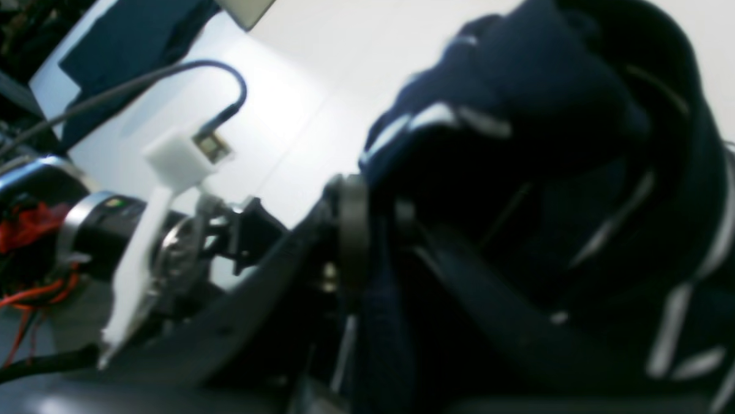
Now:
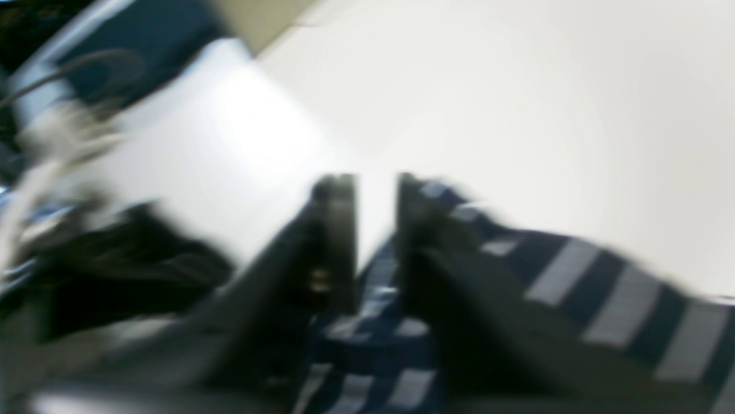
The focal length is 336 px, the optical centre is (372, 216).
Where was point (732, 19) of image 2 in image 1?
out of view
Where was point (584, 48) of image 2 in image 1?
out of view
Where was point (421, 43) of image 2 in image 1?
out of view
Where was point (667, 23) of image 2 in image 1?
out of view
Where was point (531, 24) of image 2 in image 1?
out of view
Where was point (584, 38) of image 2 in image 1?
out of view
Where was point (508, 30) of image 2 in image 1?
out of view
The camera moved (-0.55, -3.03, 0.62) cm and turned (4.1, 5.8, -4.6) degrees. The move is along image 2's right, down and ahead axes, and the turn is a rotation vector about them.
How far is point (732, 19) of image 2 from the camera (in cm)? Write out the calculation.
Match in image 1: out of view, so can't triangulate
Estimated depth ~ 29.5 cm
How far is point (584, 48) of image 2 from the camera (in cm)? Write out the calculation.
Match in image 1: out of view, so can't triangulate
Estimated depth ~ 33.0 cm
